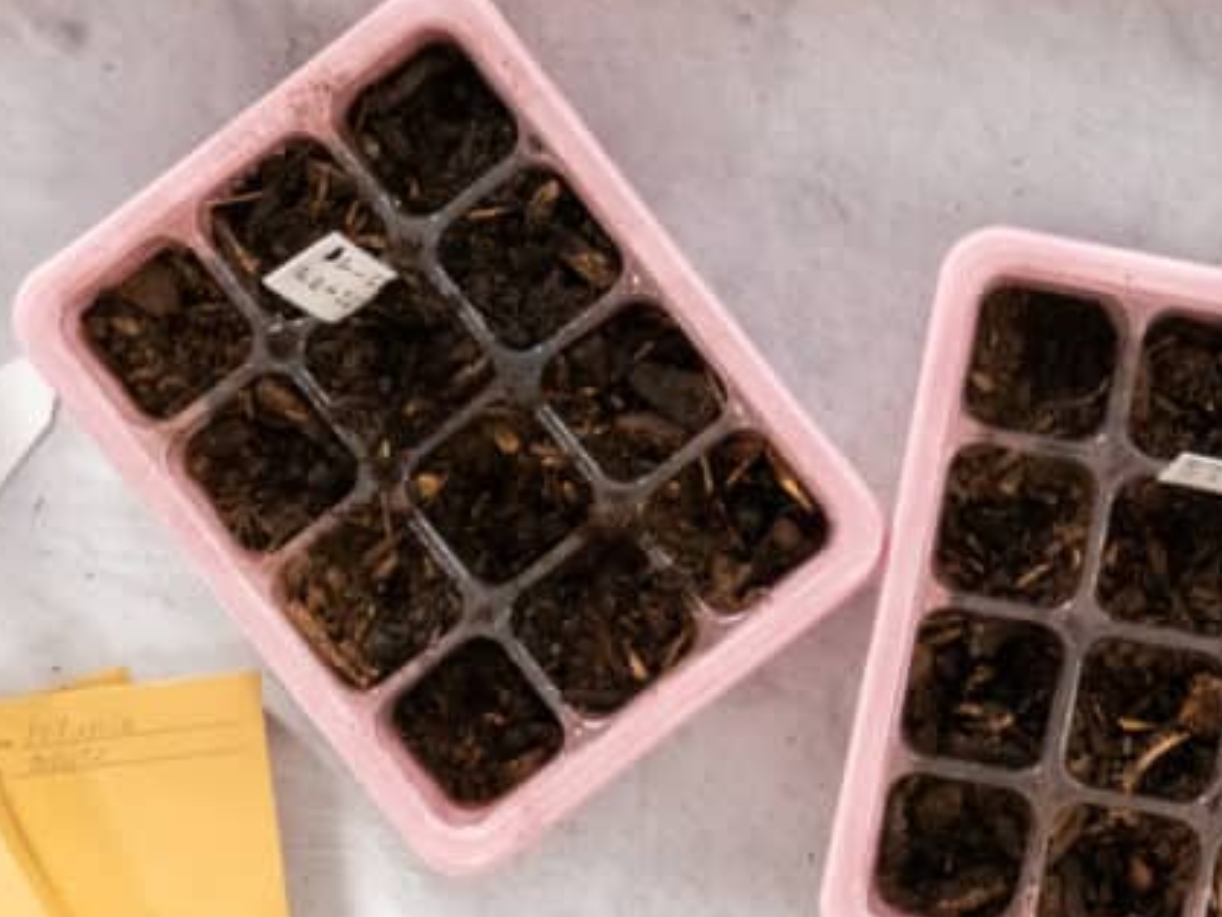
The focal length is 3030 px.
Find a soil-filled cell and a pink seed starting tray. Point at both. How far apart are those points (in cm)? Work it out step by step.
Soil-filled cell: pixel (397, 365), depth ≈ 74.4 cm
Pink seed starting tray: pixel (452, 429), depth ≈ 74.3 cm
Gap across the image ≈ 2.1 cm
Depth gap = 74.4 - 74.3 = 0.1 cm
Total distance = √(gap across the image² + depth gap²) = √(2.1² + 0.1²) = 2.1 cm
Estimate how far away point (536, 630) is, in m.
0.74
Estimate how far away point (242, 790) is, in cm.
78.1
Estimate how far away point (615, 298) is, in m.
0.74
